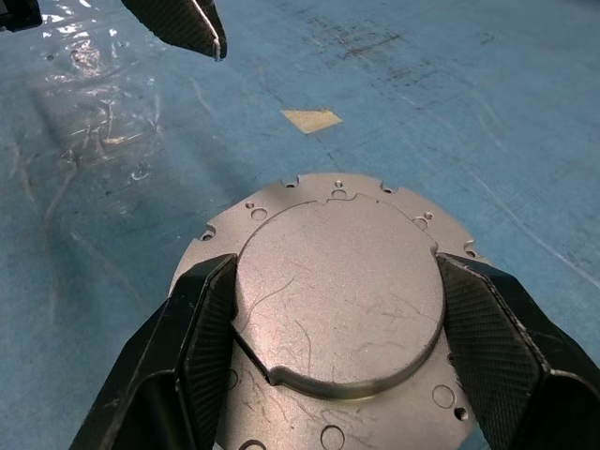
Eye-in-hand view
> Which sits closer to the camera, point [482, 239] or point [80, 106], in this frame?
Point [482, 239] is the nearer one.
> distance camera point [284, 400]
Roughly 81 millimetres.
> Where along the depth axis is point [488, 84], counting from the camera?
Maybe 231 millimetres.
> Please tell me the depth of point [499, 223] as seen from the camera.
Somewhere near 162 millimetres.
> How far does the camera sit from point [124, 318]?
140 millimetres or so.
